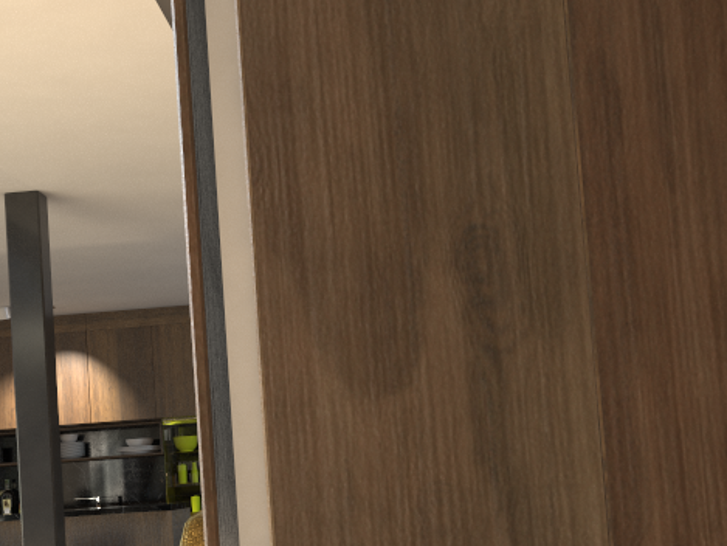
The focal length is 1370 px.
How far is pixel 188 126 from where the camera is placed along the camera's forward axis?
1.30 meters

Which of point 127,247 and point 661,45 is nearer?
point 661,45

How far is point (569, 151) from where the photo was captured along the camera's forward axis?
127 cm

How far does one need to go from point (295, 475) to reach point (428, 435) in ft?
0.41

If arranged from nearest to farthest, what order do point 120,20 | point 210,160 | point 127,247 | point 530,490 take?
point 530,490 → point 210,160 → point 120,20 → point 127,247

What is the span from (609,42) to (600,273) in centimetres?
21

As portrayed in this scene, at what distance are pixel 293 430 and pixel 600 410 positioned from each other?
0.90 feet

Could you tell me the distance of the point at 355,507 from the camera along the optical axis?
1.23m

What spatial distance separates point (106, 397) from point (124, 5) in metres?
7.66

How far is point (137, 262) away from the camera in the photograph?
31.0ft

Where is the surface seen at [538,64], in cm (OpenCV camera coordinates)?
(16, -19, 128)

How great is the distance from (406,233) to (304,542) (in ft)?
0.97

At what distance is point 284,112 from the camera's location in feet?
4.21

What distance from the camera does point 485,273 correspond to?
125 cm

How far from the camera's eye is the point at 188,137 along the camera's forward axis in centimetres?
130

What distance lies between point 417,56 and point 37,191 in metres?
5.95

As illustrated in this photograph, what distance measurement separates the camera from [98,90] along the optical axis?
17.6ft

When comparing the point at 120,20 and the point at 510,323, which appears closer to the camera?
the point at 510,323

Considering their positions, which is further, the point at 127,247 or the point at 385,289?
the point at 127,247

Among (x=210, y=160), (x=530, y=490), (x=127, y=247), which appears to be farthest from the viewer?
(x=127, y=247)

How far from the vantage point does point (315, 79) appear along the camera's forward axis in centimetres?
129

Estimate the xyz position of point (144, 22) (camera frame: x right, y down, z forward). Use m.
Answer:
(-0.73, -0.84, 4.64)

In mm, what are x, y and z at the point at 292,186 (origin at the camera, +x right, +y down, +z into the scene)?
(-66, -79, 1272)
